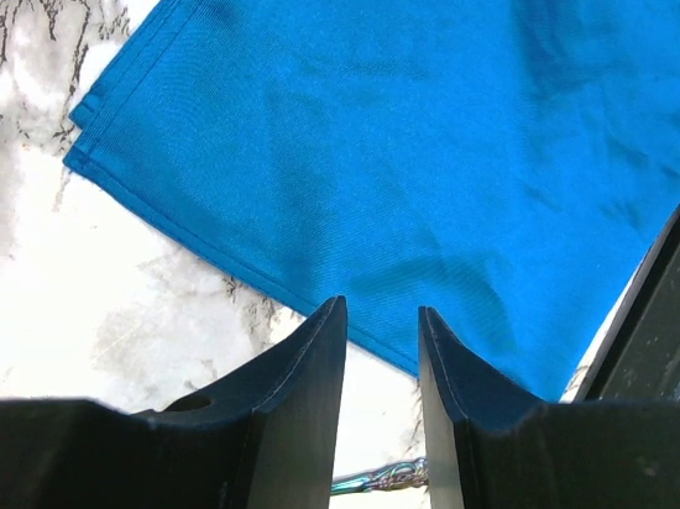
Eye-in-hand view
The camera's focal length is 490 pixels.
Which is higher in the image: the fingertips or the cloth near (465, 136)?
The cloth near (465, 136).
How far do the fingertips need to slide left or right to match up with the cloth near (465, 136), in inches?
Right by 1.4 inches.
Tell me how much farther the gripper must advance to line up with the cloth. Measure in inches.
3.7 inches.
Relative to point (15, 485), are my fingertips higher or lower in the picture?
Higher.
